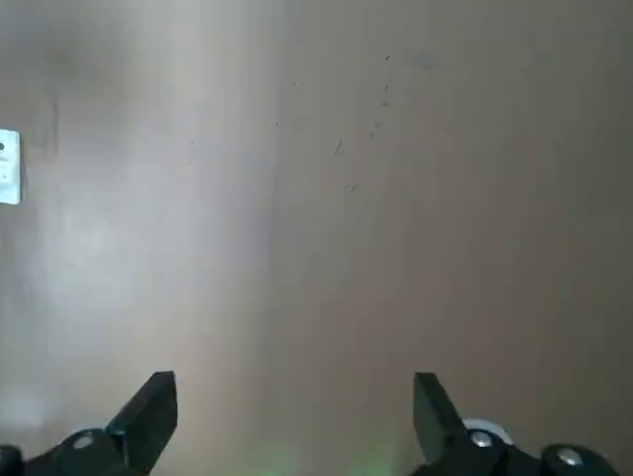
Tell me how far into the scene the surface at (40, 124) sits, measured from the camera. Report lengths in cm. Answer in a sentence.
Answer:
The surface at (40, 124) is at a depth of 54.0 centimeters.
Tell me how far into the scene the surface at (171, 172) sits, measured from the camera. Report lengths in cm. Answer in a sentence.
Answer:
The surface at (171, 172) is at a depth of 55.1 centimeters.
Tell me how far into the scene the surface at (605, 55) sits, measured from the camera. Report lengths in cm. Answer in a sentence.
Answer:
The surface at (605, 55) is at a depth of 50.1 centimeters.
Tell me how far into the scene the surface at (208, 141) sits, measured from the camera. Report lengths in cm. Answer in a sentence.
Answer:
The surface at (208, 141) is at a depth of 54.0 centimeters.
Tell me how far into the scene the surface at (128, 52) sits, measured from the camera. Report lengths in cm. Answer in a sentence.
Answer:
The surface at (128, 52) is at a depth of 51.6 centimeters.
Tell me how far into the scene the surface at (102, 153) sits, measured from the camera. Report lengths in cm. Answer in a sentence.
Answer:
The surface at (102, 153) is at a depth of 54.7 centimeters.
